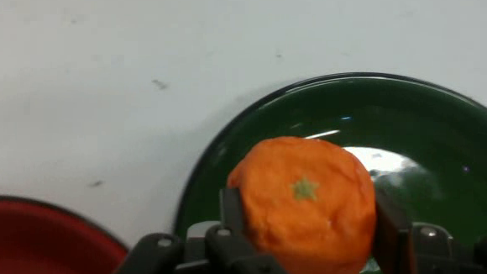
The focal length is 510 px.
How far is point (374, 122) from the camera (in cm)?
32.2
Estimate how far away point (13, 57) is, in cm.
35.7
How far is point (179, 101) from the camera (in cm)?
34.1
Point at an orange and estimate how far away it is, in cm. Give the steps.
Position in the image: (302, 210)
Edges: (249, 151), (368, 257)
Apparent size = √((368 − 249)² + (257 − 151)²) = 159 px
Real size ≈ 5.1 cm
Distance = focal length × real size ÷ apparent size = 510 × 5.1 ÷ 159 = 16.4 cm
